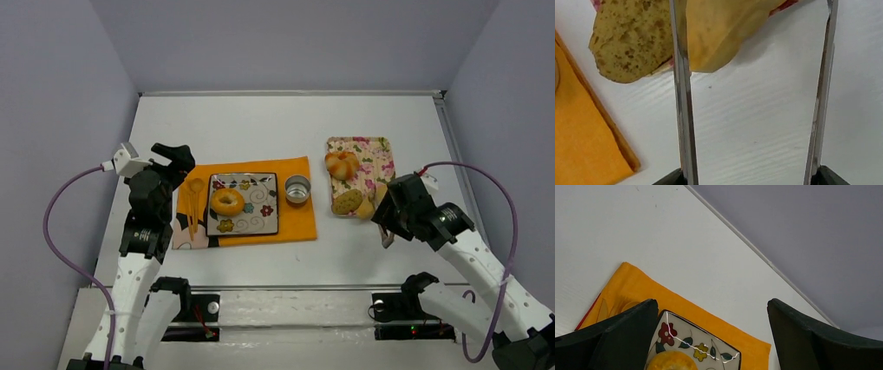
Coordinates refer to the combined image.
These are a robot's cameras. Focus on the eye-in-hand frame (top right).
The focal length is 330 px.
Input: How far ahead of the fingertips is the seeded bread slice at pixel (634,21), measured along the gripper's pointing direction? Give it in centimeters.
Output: About 13.0 centimeters, forward only.
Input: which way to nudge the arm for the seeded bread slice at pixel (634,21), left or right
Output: Going by the photo, left.
